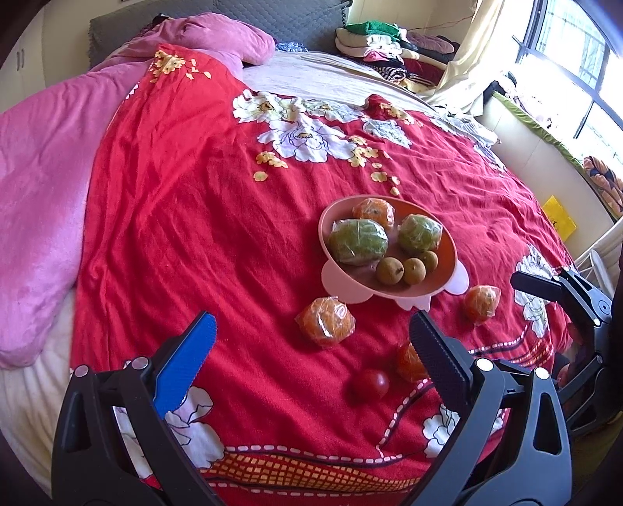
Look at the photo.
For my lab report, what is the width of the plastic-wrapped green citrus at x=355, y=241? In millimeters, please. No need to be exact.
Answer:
The plastic-wrapped green citrus at x=355, y=241 has a width of 56 millimetres.
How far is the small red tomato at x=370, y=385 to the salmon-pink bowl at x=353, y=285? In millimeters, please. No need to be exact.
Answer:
The salmon-pink bowl at x=353, y=285 lies at a distance from the small red tomato at x=370, y=385 of about 83 millimetres.
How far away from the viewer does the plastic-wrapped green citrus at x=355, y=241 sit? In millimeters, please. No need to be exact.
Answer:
The plastic-wrapped green citrus at x=355, y=241 appears at a camera distance of 210 millimetres.
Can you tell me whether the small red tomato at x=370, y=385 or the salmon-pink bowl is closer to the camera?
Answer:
The nearer to the camera, of the small red tomato at x=370, y=385 and the salmon-pink bowl, is the small red tomato.
